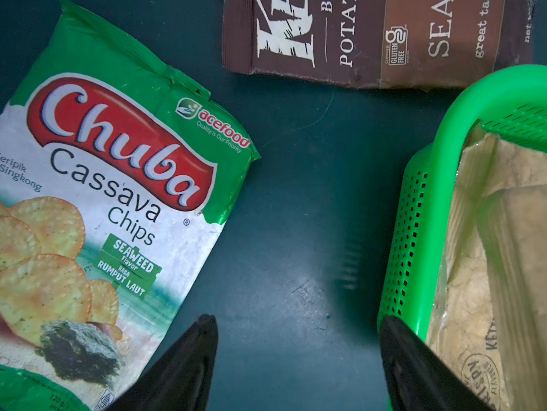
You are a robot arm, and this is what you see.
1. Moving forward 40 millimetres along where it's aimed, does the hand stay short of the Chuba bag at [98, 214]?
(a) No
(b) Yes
(b)
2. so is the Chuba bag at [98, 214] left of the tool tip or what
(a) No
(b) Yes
(b)
